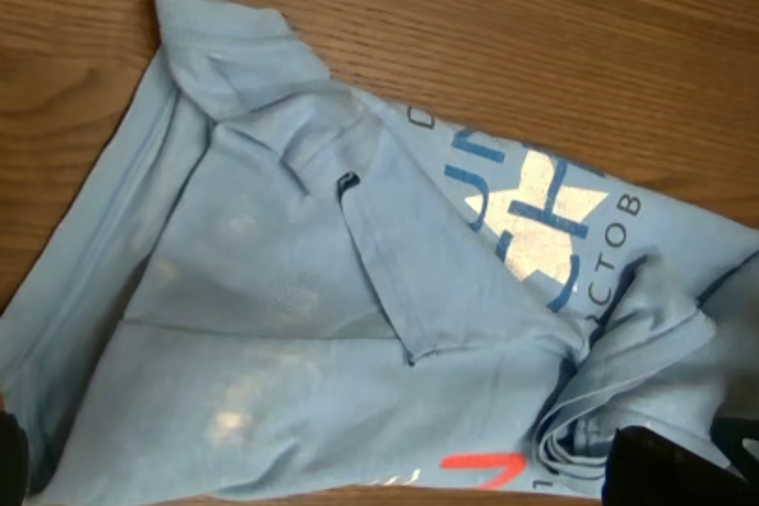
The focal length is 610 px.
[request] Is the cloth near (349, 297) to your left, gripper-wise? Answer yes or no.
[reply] no
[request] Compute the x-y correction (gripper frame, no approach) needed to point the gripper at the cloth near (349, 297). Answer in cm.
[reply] right: 1.4 cm, down: 8.3 cm
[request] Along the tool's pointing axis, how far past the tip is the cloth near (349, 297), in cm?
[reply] approximately 17.6 cm
